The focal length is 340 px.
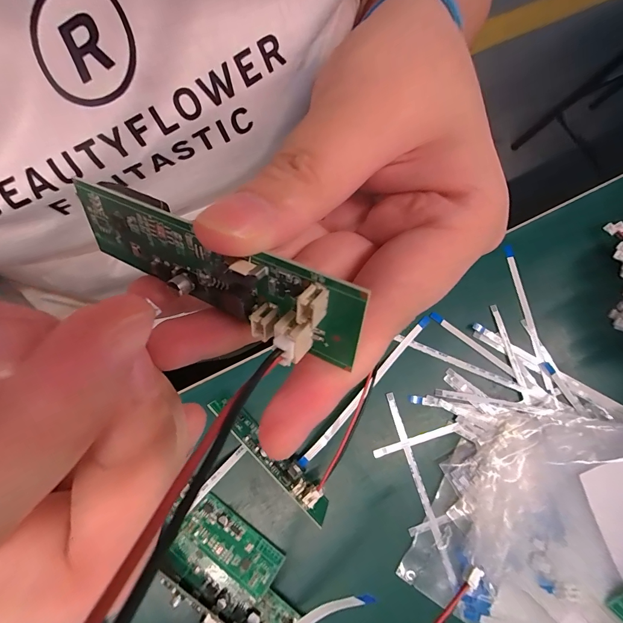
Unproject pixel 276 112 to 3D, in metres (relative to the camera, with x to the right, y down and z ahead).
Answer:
(-0.016, -0.088, 0.150)

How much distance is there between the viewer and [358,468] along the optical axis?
19.3 centimetres

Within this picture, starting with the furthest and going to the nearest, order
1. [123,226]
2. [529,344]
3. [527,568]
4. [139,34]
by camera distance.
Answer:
[529,344] > [527,568] > [139,34] > [123,226]

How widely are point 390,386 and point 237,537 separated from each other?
11.7cm

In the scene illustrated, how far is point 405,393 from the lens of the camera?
201 millimetres

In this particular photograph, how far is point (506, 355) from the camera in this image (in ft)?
0.676

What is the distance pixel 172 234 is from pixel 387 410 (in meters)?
0.163

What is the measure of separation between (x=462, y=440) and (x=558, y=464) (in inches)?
1.79

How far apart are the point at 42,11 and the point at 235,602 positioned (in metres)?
0.261

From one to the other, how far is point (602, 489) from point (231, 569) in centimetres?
19.0

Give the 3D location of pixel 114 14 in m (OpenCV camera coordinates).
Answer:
(-0.064, -0.097, 0.112)

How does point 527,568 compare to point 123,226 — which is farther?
point 527,568

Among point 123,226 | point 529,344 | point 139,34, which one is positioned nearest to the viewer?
point 123,226

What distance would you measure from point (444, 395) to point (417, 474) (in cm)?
4.7

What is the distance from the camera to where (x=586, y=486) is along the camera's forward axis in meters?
0.171

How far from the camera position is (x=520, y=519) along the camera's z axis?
6.95 inches

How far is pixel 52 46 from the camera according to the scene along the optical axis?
0.118m

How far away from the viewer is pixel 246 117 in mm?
145

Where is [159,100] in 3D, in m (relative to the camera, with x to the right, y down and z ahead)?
(-0.057, -0.079, 0.128)

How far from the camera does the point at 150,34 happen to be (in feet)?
0.379

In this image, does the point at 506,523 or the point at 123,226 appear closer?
the point at 123,226

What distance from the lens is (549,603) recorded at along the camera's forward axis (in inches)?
6.66

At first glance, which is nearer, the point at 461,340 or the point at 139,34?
the point at 139,34
